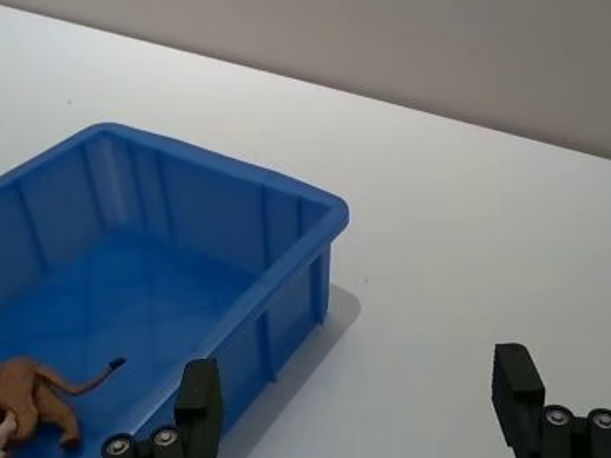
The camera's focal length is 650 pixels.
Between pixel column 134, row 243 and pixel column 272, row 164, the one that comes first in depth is pixel column 134, row 243.
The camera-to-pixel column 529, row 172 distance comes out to 477 millimeters.
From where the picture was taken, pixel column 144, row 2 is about 660 millimeters away.
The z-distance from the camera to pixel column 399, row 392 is 330 millimeters.
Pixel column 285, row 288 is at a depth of 299 millimeters.
